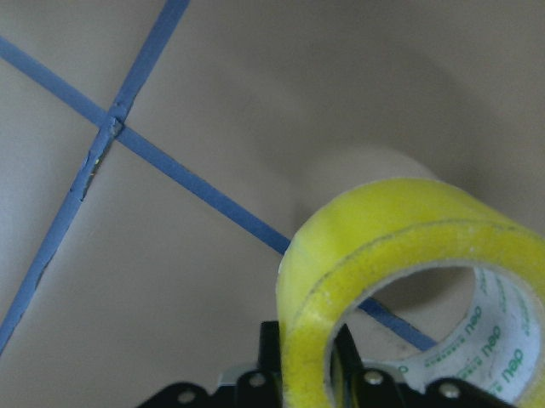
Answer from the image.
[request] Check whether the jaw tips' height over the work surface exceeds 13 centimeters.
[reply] no
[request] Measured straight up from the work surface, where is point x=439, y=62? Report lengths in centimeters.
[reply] It's 0 centimeters up.
